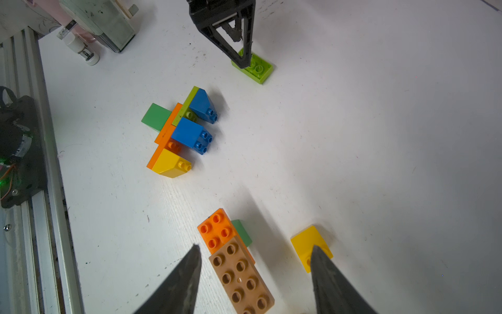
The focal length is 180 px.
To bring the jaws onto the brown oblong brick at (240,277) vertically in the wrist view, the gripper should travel 7.7 centimetres down.
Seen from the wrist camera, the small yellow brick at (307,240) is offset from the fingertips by 6.0 centimetres to the right.
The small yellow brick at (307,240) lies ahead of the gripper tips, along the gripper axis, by 7.4 centimetres.
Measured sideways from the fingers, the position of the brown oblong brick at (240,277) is 1.1 centimetres to the left.
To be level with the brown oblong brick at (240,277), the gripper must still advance 3.6 centimetres.
